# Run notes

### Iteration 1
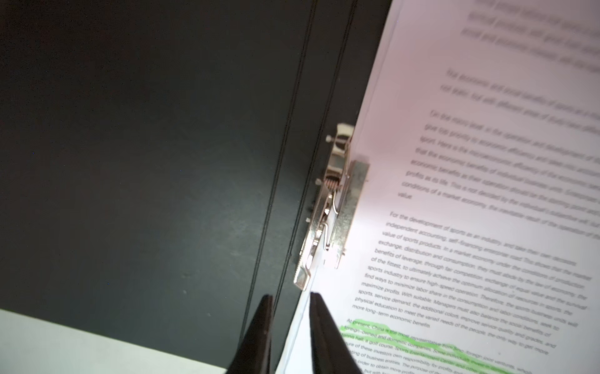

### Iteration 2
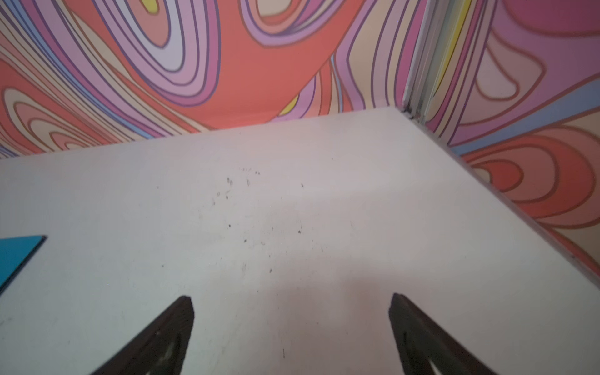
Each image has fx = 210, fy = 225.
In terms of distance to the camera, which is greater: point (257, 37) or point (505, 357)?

point (257, 37)

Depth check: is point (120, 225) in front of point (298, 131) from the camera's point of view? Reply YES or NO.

YES

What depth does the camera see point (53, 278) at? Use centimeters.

20.6cm

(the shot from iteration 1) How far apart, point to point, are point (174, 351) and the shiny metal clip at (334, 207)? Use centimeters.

18.2cm

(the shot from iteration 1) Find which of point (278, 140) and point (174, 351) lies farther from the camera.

point (174, 351)

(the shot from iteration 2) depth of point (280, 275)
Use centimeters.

18.7cm

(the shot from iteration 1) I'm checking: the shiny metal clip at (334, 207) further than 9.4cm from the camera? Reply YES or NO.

YES

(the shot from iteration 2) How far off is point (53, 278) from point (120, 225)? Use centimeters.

6.8cm

